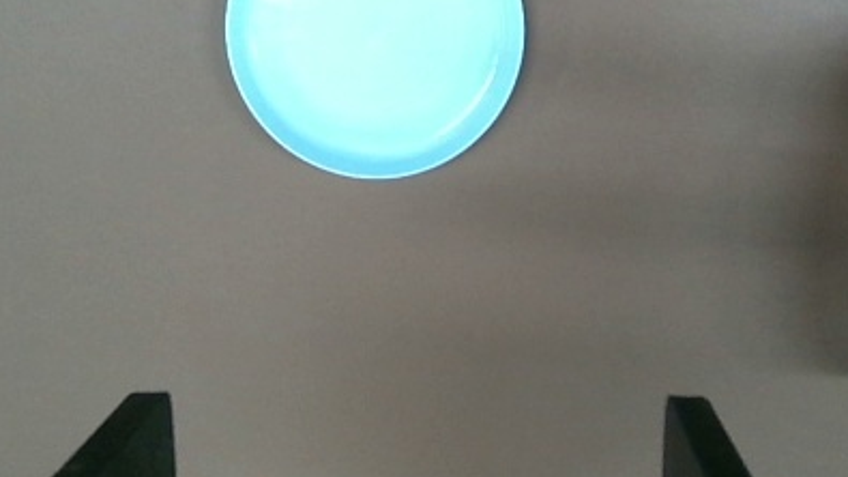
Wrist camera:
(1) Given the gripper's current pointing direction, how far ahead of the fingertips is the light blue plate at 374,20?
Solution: Still 37.7 centimeters.
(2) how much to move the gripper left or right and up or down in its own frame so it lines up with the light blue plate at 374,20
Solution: It's 5.1 centimeters to the left and 9.8 centimeters up.
